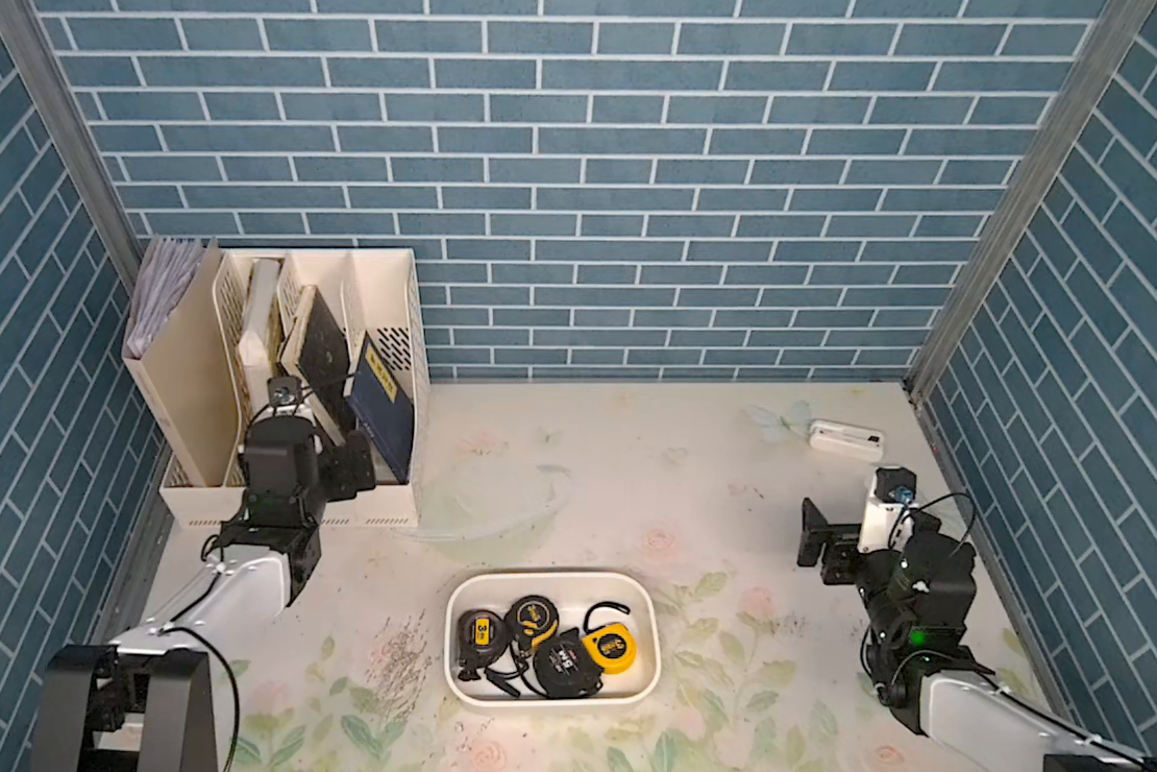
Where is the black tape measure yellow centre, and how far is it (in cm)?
(532, 621), 93.3 cm
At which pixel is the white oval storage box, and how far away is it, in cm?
(513, 637), 92.5 cm
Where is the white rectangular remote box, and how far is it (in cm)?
(868, 444), 114.1 cm
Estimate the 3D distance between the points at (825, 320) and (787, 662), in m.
0.541
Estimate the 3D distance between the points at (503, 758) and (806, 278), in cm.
78.5
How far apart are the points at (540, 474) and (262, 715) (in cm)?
48.4
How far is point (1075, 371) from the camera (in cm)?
93.0
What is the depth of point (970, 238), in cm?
106.6
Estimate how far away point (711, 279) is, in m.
1.120
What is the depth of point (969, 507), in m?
1.158
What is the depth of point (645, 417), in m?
1.210
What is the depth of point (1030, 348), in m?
1.010
